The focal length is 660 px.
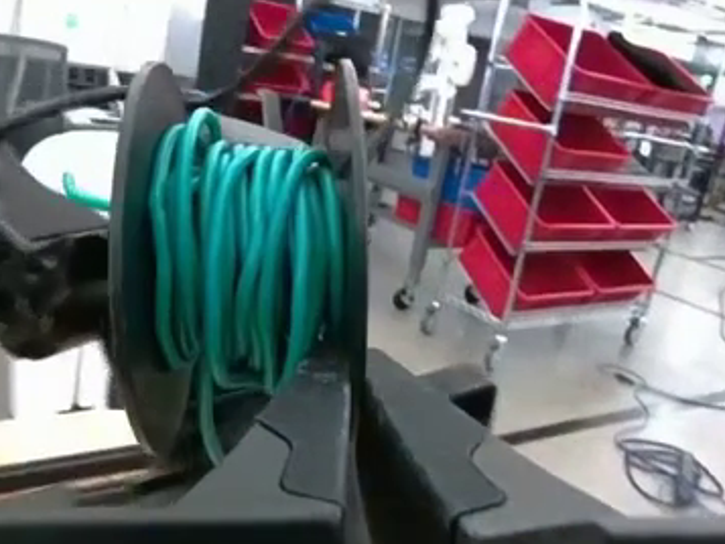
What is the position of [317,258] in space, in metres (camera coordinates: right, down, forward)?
(-0.007, -0.002, 0.107)

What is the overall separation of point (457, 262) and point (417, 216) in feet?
1.415

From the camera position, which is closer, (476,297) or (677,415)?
(677,415)

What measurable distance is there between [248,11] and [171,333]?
186.81 inches

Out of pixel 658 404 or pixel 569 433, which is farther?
pixel 658 404

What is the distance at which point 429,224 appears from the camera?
3540 mm

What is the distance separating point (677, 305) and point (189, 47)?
3.889m

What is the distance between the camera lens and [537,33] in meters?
2.883

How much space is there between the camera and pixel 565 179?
2993 millimetres

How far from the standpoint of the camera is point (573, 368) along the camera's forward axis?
332.6 cm

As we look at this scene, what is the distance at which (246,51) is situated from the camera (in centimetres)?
446.8

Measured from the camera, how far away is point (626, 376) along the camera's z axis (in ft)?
10.993

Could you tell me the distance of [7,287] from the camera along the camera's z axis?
11.12 inches

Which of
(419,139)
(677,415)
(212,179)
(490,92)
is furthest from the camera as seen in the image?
(419,139)

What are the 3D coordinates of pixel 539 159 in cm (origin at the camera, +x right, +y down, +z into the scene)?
(73.8, -47.9, 286.7)

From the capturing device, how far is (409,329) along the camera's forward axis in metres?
3.377

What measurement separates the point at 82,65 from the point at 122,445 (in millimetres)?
4123

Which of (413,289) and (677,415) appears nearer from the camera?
(677,415)

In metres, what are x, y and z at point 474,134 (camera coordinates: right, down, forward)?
(0.545, -0.683, 3.332)

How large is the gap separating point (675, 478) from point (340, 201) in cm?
270.2

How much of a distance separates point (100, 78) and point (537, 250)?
10.100 ft

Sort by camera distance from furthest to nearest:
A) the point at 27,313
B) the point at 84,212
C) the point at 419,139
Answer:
the point at 419,139
the point at 84,212
the point at 27,313

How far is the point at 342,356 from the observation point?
10.1 centimetres
